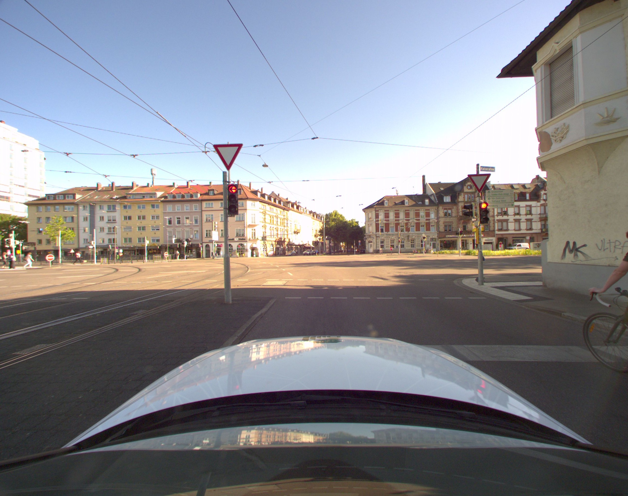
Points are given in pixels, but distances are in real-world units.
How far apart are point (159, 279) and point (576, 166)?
16778 mm

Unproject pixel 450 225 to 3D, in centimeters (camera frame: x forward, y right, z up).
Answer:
(5786, 3255, 521)

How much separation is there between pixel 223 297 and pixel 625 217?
10536mm

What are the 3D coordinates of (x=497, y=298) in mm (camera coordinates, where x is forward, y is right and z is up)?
(6838, 5217, -1483)

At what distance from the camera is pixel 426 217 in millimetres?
57312

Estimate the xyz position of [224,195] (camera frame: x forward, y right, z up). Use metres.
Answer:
(6.35, -2.53, 1.36)

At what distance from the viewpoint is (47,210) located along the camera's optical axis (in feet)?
195

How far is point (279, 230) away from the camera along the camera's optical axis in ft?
232

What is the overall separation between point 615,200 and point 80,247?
3348 inches

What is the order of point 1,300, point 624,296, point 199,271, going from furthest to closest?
point 199,271, point 1,300, point 624,296

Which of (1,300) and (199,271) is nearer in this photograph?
(1,300)

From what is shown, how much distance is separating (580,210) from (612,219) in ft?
2.65

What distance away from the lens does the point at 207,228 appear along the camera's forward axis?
191 ft

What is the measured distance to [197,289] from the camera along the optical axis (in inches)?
336

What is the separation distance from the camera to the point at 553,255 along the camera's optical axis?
24.3 feet

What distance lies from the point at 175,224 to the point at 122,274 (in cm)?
4969

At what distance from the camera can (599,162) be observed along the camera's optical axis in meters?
6.07

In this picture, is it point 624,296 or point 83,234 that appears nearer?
point 624,296

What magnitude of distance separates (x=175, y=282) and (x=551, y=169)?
14.8 metres

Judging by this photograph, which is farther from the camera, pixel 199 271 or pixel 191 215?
pixel 191 215

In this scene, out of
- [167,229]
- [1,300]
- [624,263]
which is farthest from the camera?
[167,229]

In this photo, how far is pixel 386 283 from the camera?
9688 mm

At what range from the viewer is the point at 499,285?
27.9 ft
